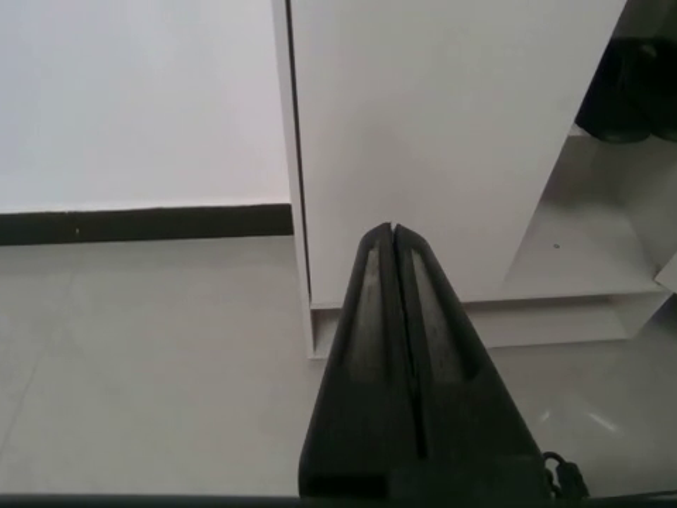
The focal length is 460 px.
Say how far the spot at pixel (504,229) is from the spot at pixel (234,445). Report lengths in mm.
They're about 356 mm apart.

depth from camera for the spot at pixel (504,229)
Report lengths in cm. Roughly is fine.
Depth: 39 cm.

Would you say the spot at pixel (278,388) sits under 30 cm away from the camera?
No.

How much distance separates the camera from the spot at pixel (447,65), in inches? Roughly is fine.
Looks like 11 in.

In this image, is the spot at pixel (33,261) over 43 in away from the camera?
No.

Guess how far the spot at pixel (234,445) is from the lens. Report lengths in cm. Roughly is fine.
That's 49 cm.

